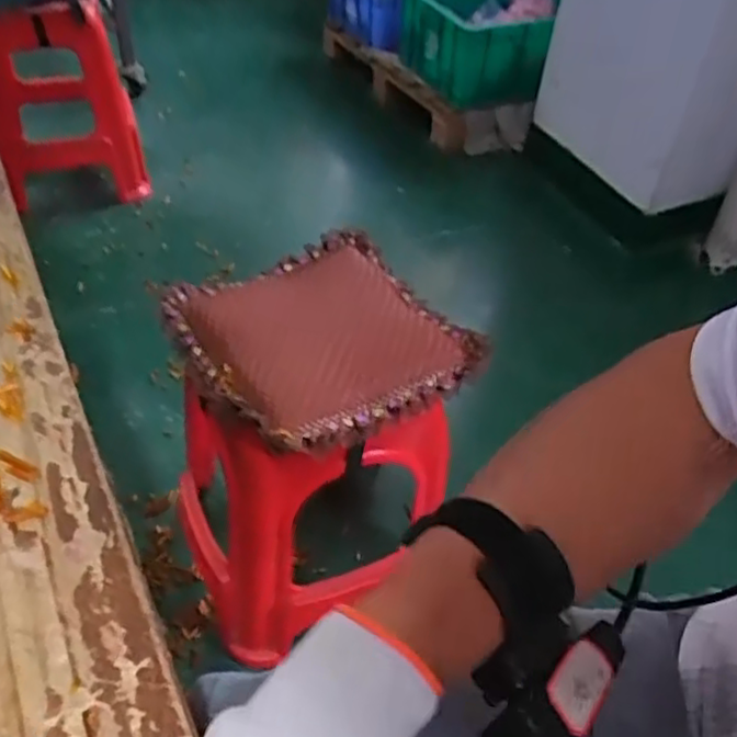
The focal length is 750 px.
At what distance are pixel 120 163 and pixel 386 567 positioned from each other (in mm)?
1496

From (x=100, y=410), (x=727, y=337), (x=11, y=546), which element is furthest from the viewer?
(x=100, y=410)

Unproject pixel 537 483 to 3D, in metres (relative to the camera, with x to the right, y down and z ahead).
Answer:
(0.081, 0.055, 0.357)

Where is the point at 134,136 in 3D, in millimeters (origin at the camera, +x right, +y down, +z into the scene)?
(-634, -628, 2035)

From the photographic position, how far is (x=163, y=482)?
153.3cm

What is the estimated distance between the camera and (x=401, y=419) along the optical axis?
3.087 feet

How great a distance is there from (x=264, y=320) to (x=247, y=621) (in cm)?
45.3

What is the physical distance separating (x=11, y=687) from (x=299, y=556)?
978 millimetres

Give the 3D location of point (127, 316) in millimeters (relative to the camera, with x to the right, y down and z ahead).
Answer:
(-551, -119, 1709)

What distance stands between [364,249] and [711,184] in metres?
1.959

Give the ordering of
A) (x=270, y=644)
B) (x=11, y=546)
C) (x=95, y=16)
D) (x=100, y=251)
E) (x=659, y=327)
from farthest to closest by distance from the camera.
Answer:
(x=659, y=327)
(x=100, y=251)
(x=95, y=16)
(x=270, y=644)
(x=11, y=546)

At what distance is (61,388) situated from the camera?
516mm

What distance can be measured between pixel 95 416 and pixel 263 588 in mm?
655

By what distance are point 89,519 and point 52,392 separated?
0.118m

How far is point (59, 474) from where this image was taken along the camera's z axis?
1.506 ft

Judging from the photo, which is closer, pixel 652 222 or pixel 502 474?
pixel 502 474

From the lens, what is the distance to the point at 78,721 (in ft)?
1.156

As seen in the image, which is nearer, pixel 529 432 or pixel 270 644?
pixel 529 432

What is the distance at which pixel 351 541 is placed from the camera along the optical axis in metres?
1.372

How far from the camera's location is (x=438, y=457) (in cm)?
101.8

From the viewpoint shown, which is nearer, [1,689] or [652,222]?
[1,689]

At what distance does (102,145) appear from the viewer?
201.9 centimetres

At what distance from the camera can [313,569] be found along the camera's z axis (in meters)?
1.319
